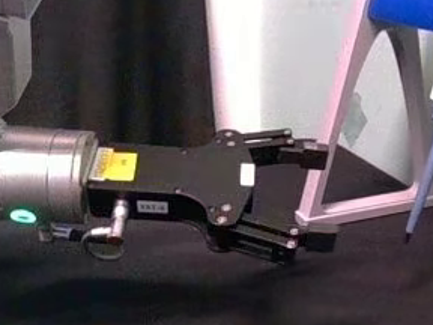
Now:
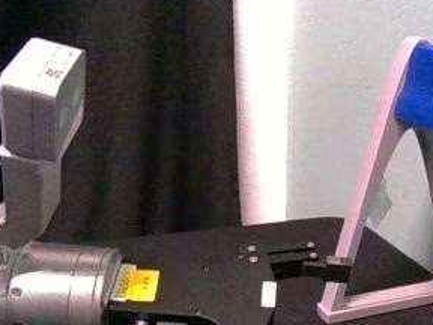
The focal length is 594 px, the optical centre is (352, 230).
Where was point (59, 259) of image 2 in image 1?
[34, 140]
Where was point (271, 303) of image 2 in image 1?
[250, 182]
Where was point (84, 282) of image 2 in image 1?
[62, 160]
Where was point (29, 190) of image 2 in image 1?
[0, 52]
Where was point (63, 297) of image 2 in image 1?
[41, 175]
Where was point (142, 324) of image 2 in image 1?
[122, 202]
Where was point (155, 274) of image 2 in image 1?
[133, 156]
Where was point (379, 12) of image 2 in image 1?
out of view
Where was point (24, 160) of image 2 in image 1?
out of view
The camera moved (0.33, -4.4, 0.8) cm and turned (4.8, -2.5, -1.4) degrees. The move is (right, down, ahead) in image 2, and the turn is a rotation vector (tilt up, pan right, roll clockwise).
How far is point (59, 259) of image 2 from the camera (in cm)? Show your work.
Match in image 1: (34, 140)
Lens distortion: small
Without the rotation = (34, 140) rotated by (-4.8, 2.5, 1.4) degrees = (71, 185)
Disparity in y = 185 − 259 = -74 px
Pixels from centre = 185 − 230 = -45 px
Depth = (focal length × move down − pixels from centre × move ahead) ÷ disparity = (594 × (-4.4) − (-45) × 0.8) ÷ (-74) = (-2613.6 − (-36)) ÷ (-74) = -2577.6 ÷ (-74) = 34.8 cm
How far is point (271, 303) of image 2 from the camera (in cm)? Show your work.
Match in image 1: (250, 182)
Lens distortion: small
Without the rotation = (250, 182) rotated by (-4.8, 2.5, 1.4) degrees = (277, 230)
Disparity in y = 230 − 303 = -73 px
Pixels from centre = 230 − 230 = 0 px
Depth = (focal length × move down − pixels from centre × move ahead) ÷ disparity = (594 × (-4.4) − 0 × 0.8) ÷ (-73) = (-2613.6 − 0) ÷ (-73) = -2613.6 ÷ (-73) = 35.8 cm
